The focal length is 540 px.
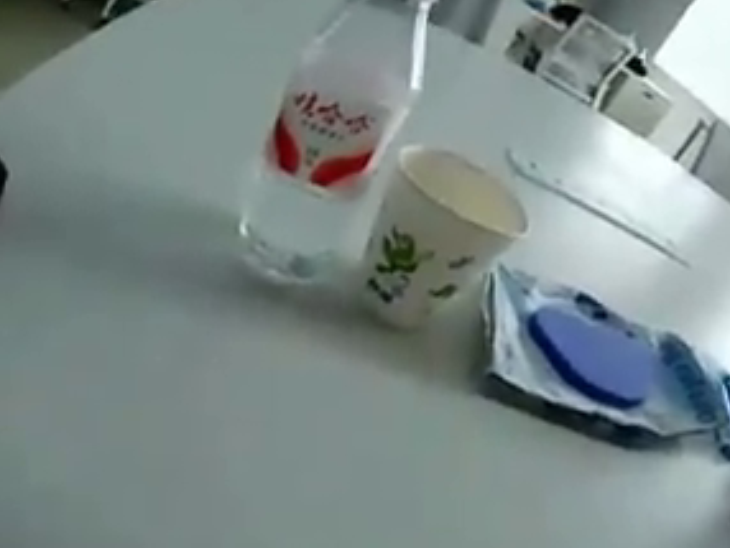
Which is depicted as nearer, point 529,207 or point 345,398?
point 345,398

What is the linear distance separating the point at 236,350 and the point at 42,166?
0.169 meters

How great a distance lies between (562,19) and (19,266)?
368.7 cm

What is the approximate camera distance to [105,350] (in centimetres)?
20.6

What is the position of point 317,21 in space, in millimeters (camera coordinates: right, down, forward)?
(-70, -351, 690)

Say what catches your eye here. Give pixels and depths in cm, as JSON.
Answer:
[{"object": "packet", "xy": [611, 347], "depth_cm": 34.1}, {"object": "worktop", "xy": [65, 421], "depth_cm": 17.6}]

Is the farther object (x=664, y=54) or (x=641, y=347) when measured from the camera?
(x=664, y=54)

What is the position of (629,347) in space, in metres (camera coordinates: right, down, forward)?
(0.189, 0.050, 0.351)

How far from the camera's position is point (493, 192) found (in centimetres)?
28.4

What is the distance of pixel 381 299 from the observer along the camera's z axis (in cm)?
28.0

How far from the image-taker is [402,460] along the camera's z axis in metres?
0.225

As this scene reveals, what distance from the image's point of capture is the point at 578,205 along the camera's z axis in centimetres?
55.7

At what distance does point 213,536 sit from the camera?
168mm

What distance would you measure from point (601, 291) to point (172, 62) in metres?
0.420

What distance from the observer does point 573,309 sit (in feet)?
1.178

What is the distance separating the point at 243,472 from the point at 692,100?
4.286 meters

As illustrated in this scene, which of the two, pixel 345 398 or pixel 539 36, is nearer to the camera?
pixel 345 398

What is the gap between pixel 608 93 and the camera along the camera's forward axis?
316.4cm
